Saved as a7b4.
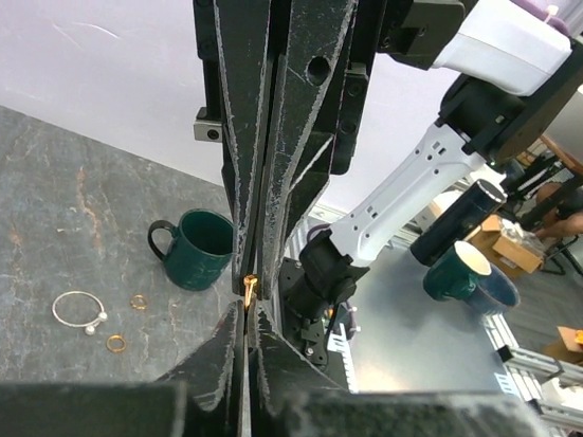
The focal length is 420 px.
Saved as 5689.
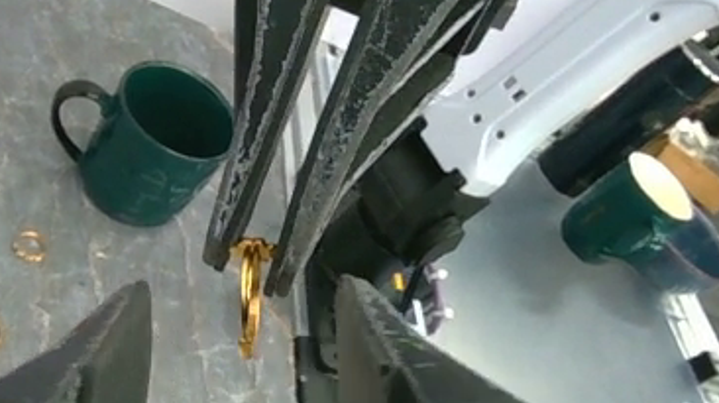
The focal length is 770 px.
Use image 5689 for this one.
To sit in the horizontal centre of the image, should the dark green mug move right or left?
right
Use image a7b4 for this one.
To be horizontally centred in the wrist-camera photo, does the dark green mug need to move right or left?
right
